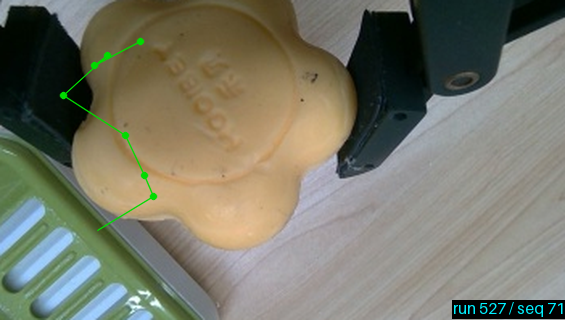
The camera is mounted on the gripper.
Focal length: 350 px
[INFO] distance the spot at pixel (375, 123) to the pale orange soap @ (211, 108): 0.034m
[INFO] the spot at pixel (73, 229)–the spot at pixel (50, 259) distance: 0.043m
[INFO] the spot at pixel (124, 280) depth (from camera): 0.121m
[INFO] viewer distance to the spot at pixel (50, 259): 0.145m
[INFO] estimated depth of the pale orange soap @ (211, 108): 0.064m
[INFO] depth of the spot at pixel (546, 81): 0.162m
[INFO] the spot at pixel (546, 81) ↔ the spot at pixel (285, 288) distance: 0.151m
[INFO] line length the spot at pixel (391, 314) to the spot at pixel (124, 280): 0.125m
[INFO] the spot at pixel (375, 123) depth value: 0.073m
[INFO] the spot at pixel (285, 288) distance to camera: 0.168m
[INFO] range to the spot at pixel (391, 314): 0.173m
